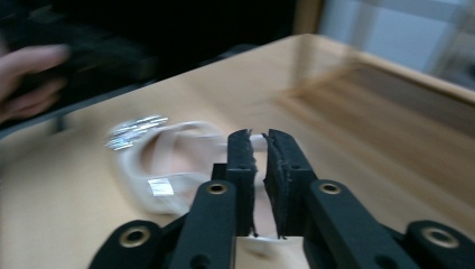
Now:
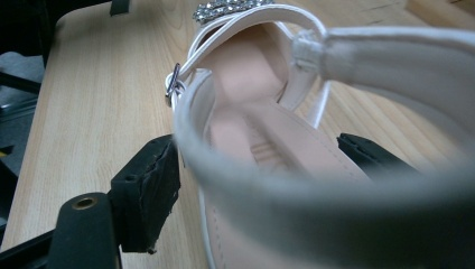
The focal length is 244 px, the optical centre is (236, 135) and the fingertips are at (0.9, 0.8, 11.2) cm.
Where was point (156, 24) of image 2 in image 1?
[94, 136]
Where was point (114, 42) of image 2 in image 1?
[60, 158]
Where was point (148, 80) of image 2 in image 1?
[100, 187]
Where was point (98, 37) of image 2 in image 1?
[40, 157]
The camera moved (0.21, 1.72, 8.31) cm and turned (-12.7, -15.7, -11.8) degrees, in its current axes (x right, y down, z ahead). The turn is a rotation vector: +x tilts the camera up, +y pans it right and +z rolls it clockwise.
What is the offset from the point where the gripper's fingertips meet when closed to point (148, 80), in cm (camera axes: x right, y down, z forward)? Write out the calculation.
In image 1: (100, 187)
Lens distortion: small
Without the rotation = (100, 187) rotated by (12.7, 15.7, 11.8) degrees = (177, 111)
Disparity in y = 111 - 80 = 31 px
Pixels from centre = 111 - 135 = -24 px
Depth = (focal length × move down - pixels from centre × move ahead) / disparity = (244 × 1.72 - (-24) × 8.31) / 31 = (419.68 - (-199.44)) / 31 = 619.12 / 31 = 20.0 cm
Right of the camera = (x - centre x) × depth / focal length = (148 - 236) × 20.0 / 244 = -7.2 cm
Down from the camera = (y - centre y) × depth / focal length = (80 - 135) × 20.0 / 244 = -4.5 cm
Offset = (right, down, depth) - fingertips = (-7.2, -4.5, 20.0) - (0.9, 0.8, 11.2) = (-8.1, -5.3, 8.8) cm
Between the fingers? no
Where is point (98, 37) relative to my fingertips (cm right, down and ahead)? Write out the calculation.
In image 1: (40, 157)
Lens distortion: small
Without the rotation = (40, 157) rotated by (12.7, 15.7, 11.8) degrees = (134, 75)
Disparity in y = 75 - 37 = 38 px
Pixels from centre = 75 - 135 = -60 px
Depth = (focal length × move down - pixels from centre × move ahead) / disparity = (244 × 1.72 - (-60) × 8.31) / 38 = (419.68 - (-498.6)) / 38 = 918.28 / 38 = 24.2 cm
Right of the camera ≈ -13.9 cm
Down from the camera ≈ -9.8 cm
Offset = (right, down, depth) - fingertips = (-13.9, -9.8, 24.2) - (0.9, 0.8, 11.2) = (-14.8, -10.6, 13.0) cm
Between the fingers? no
